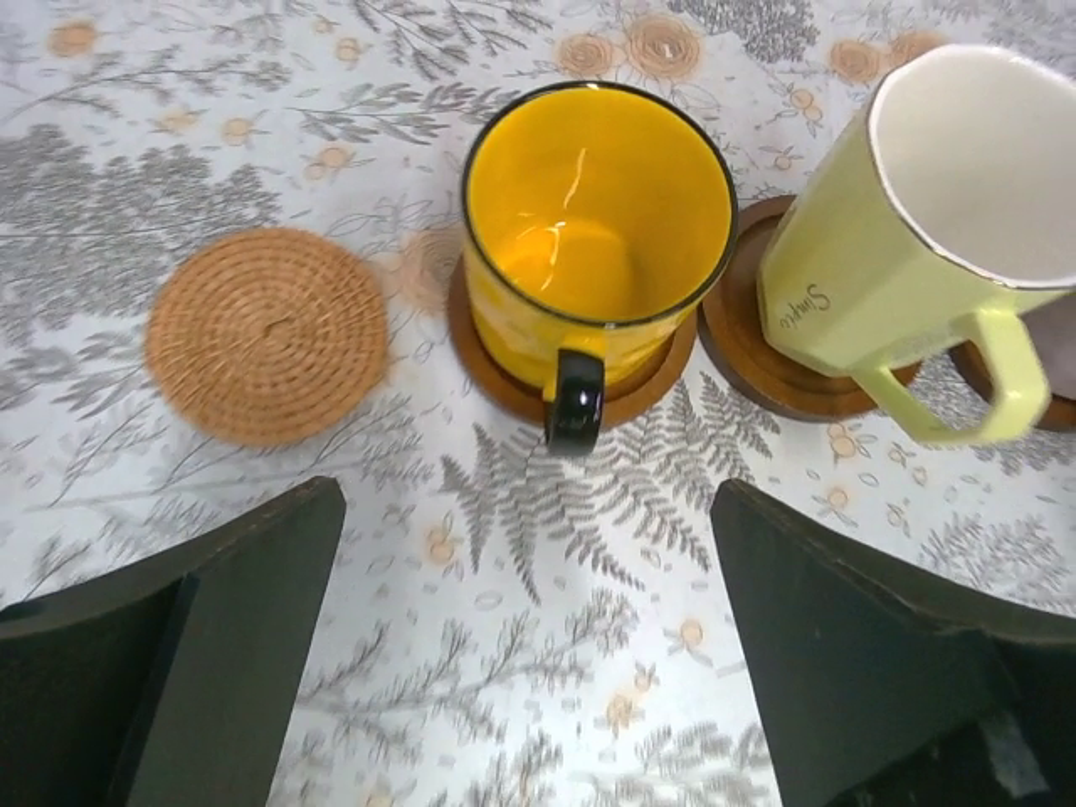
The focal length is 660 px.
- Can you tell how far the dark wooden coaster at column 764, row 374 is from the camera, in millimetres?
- around 283 mm
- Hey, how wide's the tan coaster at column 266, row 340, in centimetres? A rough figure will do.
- around 10 cm
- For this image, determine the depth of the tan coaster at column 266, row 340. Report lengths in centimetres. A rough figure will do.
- around 27 cm
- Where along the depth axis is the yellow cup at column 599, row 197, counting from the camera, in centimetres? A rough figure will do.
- around 27 cm
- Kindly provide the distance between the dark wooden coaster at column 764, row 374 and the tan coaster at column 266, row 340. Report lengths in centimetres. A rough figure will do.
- around 21 cm
